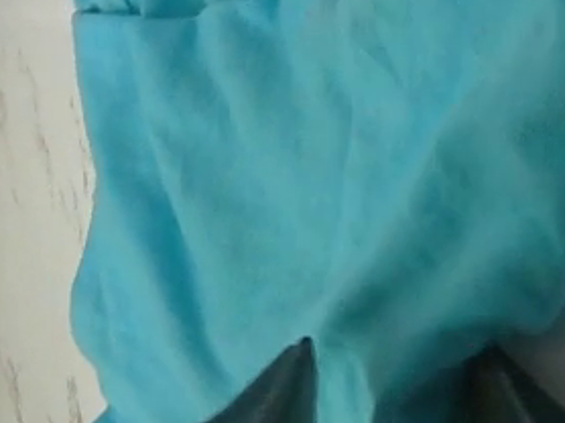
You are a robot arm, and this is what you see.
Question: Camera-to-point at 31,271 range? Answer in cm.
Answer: 41.6 cm.

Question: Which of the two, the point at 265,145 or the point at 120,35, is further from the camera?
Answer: The point at 120,35.

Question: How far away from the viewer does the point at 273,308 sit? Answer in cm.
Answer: 19.9 cm.

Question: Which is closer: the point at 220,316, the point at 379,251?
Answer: The point at 379,251.

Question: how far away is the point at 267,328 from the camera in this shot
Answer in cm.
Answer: 20.2 cm.

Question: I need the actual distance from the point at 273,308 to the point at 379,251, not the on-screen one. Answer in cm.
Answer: 6.4 cm.

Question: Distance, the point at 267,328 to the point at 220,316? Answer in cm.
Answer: 2.1 cm.

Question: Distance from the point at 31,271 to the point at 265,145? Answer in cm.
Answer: 25.5 cm.

